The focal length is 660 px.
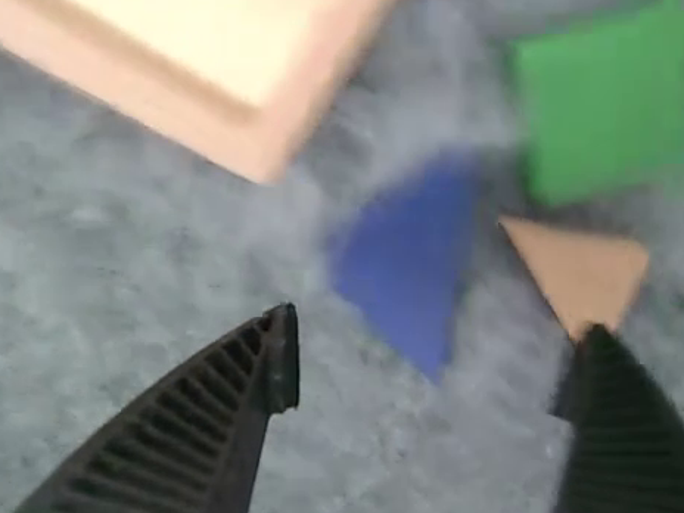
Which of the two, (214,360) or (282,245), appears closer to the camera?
(214,360)

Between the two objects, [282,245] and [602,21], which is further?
[282,245]

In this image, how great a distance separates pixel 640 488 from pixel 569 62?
3.20 inches

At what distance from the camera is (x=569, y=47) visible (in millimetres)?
129

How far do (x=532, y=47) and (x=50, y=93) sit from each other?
101 millimetres

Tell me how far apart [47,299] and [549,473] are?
0.453ft

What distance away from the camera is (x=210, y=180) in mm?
150

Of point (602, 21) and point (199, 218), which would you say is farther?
point (199, 218)

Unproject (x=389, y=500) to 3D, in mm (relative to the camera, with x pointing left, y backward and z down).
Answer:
(-13, -188, 67)

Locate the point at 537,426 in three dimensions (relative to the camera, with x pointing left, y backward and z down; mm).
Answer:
(-51, -178, 45)

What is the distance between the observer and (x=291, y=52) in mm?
137

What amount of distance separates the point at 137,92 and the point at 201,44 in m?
0.017

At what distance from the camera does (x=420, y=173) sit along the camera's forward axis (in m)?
0.149

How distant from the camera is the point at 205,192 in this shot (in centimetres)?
15.2

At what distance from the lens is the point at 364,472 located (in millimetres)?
184

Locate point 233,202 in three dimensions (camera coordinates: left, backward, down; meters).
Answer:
(0.025, -0.152, -0.012)

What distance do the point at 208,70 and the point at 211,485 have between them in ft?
0.285

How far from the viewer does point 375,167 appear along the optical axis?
0.487 feet

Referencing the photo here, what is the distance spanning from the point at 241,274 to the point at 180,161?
31 mm

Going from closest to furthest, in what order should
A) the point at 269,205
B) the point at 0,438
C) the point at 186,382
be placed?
1. the point at 186,382
2. the point at 269,205
3. the point at 0,438

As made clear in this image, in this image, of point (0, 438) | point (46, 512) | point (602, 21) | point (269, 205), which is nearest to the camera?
point (46, 512)

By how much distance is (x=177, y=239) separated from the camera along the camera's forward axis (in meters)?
0.156

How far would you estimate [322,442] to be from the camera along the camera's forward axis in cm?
18.0
